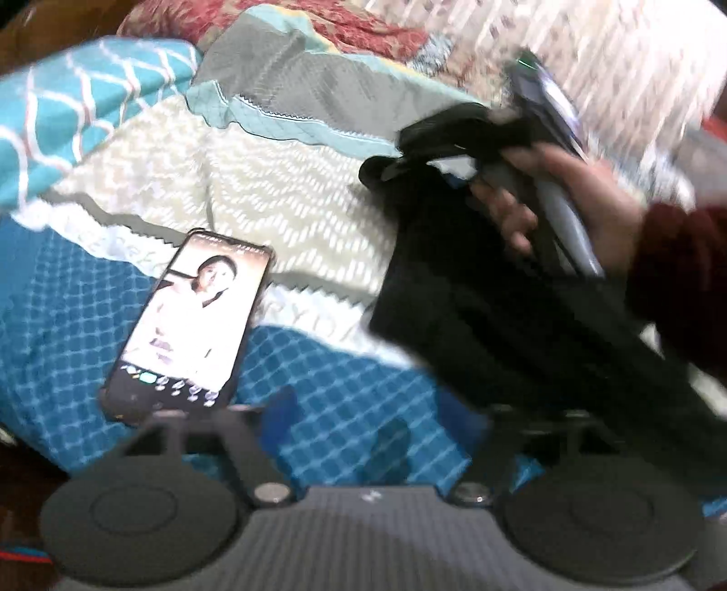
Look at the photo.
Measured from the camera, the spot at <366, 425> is 7 inches away.
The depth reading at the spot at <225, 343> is 8 inches.
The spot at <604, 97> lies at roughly 38 inches from the camera.
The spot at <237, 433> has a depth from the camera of 3 inches.
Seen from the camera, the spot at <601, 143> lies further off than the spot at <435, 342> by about 29 inches.
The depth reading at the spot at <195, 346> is 7 inches.
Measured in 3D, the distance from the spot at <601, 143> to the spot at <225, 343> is 56 inches.
